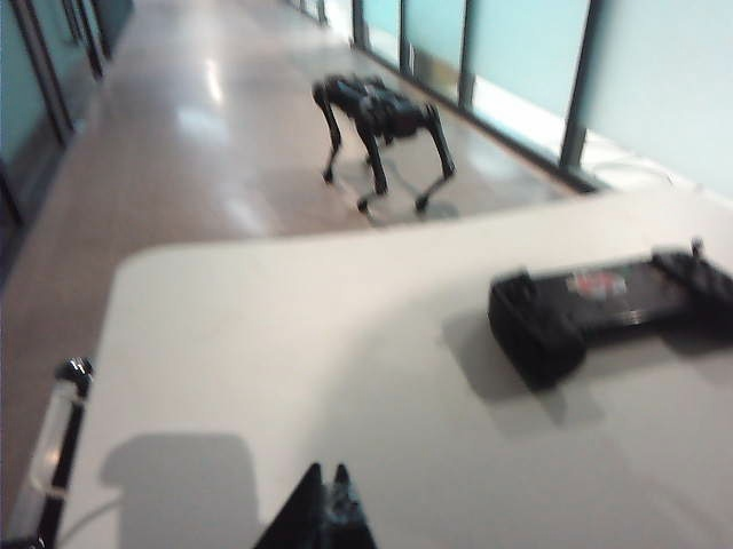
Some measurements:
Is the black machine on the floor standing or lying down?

It is standing up.

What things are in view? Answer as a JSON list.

["robot dog", "handheld controller", "white table", "glass panels", "floor", "gripper tips"]

Check whether the distance from the camera to the spot at pixel [241, 116] exceeds 6 feet. Yes or no?

Yes

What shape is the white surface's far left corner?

Rounded

How far are the spot at pixel [621, 217] and the remote control at [607, 302] from each other (feet)?

That's roughly 0.8 feet.

Tell me whether the spot at pixel [189, 169] is closer to the camera than the remote control at [607, 302]. Yes or no?

No

